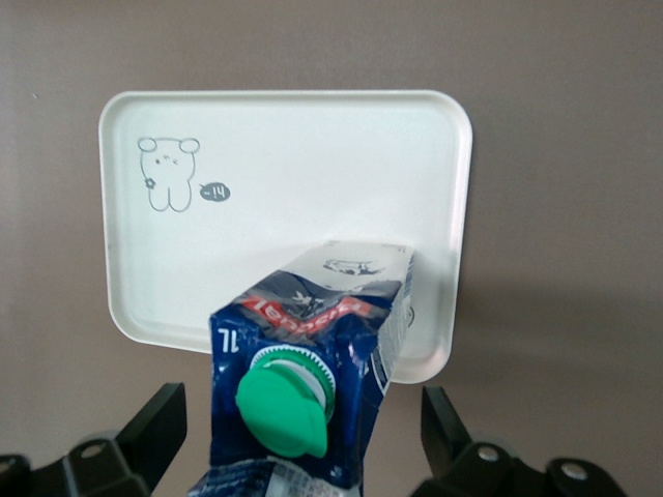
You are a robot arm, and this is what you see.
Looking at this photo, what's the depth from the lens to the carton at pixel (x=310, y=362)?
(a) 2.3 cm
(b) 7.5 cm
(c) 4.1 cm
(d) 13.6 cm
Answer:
d
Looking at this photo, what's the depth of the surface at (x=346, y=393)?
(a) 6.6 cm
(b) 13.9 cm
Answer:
b
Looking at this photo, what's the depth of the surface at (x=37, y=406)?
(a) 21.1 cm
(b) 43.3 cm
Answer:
b
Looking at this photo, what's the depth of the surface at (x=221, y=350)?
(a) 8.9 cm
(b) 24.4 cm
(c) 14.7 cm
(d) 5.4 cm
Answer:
c
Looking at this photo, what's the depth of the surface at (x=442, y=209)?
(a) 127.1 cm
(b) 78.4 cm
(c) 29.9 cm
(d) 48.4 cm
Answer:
c
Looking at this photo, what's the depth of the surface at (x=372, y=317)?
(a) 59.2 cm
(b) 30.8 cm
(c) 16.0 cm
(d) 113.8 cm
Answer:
c
